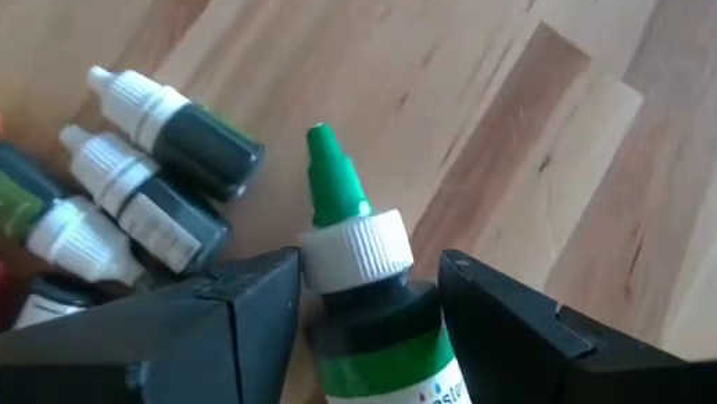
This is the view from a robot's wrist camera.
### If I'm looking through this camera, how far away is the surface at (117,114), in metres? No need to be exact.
0.11 metres

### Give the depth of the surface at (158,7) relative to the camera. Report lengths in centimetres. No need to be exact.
12 centimetres

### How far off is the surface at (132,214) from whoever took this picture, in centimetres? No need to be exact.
10 centimetres

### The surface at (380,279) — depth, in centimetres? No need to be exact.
10 centimetres

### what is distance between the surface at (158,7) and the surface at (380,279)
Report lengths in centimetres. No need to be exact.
10 centimetres

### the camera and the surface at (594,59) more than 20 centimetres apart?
No

